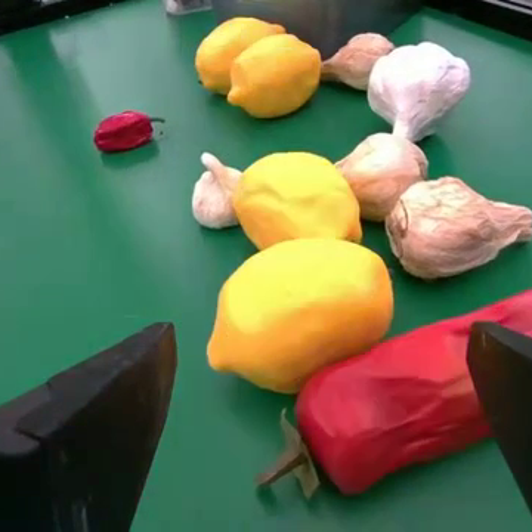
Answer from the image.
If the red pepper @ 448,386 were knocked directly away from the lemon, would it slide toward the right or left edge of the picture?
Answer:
right
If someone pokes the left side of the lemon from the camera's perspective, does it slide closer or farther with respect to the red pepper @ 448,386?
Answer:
closer
